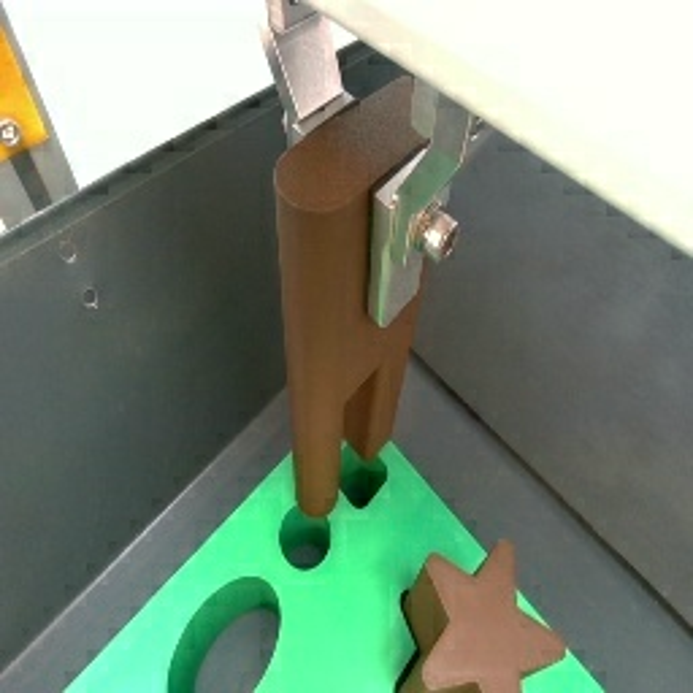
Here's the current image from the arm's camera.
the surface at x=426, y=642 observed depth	18.3 centimeters
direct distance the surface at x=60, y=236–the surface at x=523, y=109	19.6 centimeters
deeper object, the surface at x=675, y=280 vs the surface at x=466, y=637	the surface at x=675, y=280
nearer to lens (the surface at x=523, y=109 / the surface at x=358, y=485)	the surface at x=523, y=109
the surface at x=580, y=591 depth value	25.8 centimeters
